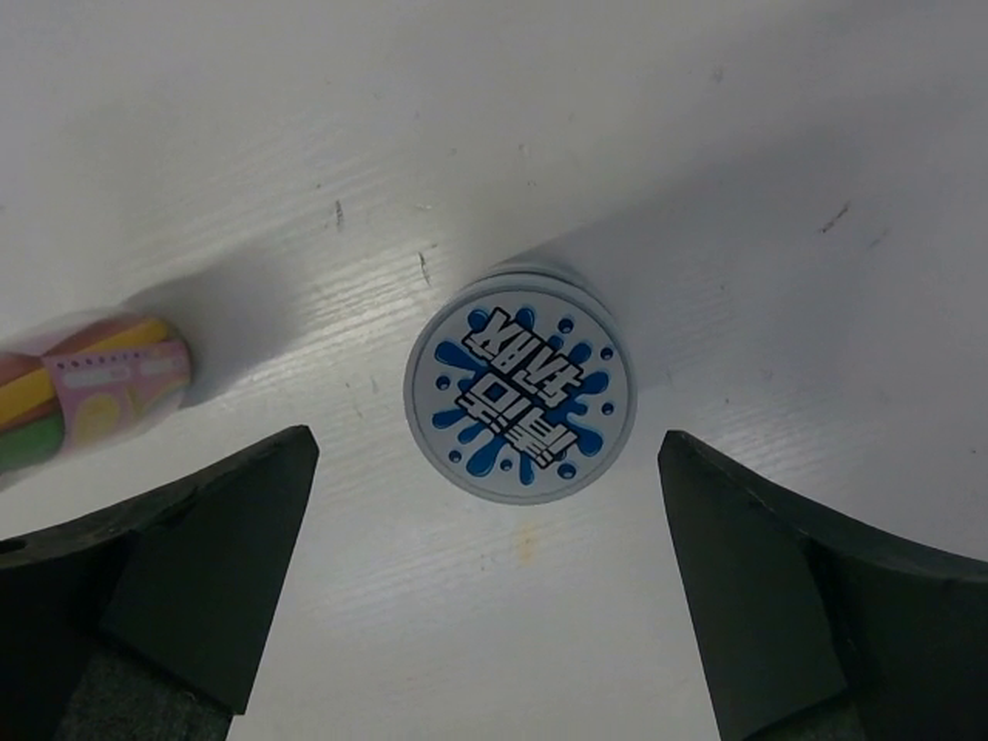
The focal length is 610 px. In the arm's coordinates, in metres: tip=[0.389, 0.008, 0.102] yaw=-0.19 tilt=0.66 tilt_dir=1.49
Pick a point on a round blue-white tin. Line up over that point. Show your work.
Round blue-white tin: at (519, 377)
Where the gripper would land: (492, 422)
Error right in the image ~ 0.008 m
Error up in the image ~ 0.013 m
Image right, in the arm's axes = (cos(yaw), sin(yaw)) = (cos(-0.19), sin(-0.19)) = (0.982, -0.189)
Image up, in the arm's axes = (-sin(yaw), cos(yaw)) = (0.189, 0.982)
Move = error right * image right + error up * image up = 0.008 * (0.982, -0.189) + 0.013 * (0.189, 0.982) = (0.010, 0.011) m
Target = tip + move = (0.389, 0.008) + (0.010, 0.011) = (0.399, 0.019) m
Length of the move = sqrt(0.010**2 + 0.011**2) = 0.015 m
Lined up before the move (within 0.02 m)? 0.015 < 0.02, so yes
